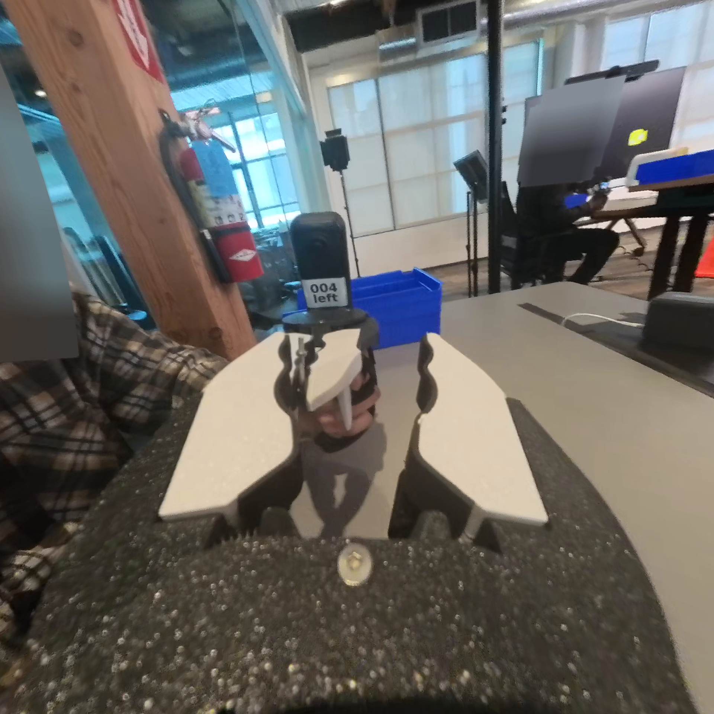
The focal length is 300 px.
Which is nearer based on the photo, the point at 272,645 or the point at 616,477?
the point at 272,645

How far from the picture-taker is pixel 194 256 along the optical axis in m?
0.709

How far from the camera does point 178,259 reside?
704 mm

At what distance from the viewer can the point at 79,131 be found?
609 millimetres

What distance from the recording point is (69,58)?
56.2 cm

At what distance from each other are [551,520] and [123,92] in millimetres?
901

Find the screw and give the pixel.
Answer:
[299, 357]

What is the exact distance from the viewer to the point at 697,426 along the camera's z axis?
27.1cm

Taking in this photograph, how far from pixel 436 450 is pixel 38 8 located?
987mm

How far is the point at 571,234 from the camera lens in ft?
6.654

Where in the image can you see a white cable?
(602, 317)

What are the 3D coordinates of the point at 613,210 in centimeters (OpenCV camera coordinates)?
(164.5, -93.9, 192.2)

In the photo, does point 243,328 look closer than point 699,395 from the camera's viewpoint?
No

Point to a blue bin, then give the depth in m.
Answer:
(394, 305), 0.515 m

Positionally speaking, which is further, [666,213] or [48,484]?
[666,213]

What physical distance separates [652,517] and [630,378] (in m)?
0.204

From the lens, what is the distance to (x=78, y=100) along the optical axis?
1.930ft

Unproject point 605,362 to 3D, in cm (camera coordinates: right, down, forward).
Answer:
(32.3, 0.7, 38.8)

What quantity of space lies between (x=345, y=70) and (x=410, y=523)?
5.471 m

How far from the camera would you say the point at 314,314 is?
268mm
